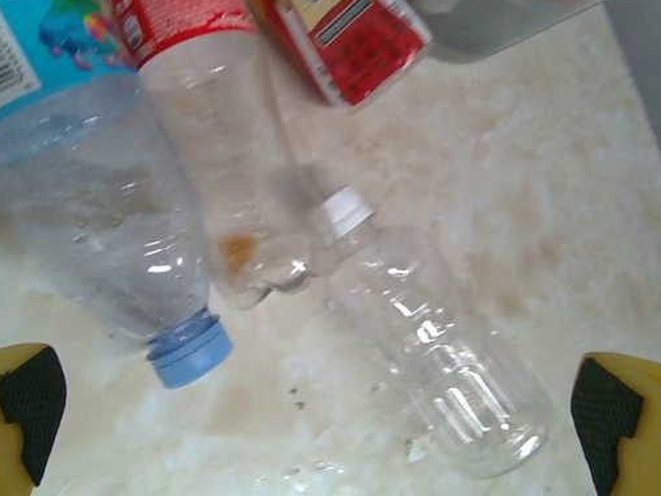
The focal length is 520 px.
From the camera's view, the blue cap at pixel (189, 349) is located, with respect to the hand, on the left.
Seen from the camera, the offset of the white cap at pixel (346, 211) from the red-labelled bottle at pixel (211, 127) is 72 millimeters right, 45 millimeters down and 13 millimeters back.
Looking at the blue-labelled bottle at pixel (49, 89), you'd find the gripper off to the right in this shot.
In this shot, the vertical image direction of the white cap at pixel (346, 211) with respect to the blue-labelled bottle at pixel (49, 89) is down.
Toward the blue cap at pixel (189, 349), the blue-labelled bottle at pixel (49, 89) must move in the image in this vertical direction: down.
toward the blue-labelled bottle at pixel (49, 89), the camera-relative depth direction for the red-labelled bottle at pixel (211, 127): closer
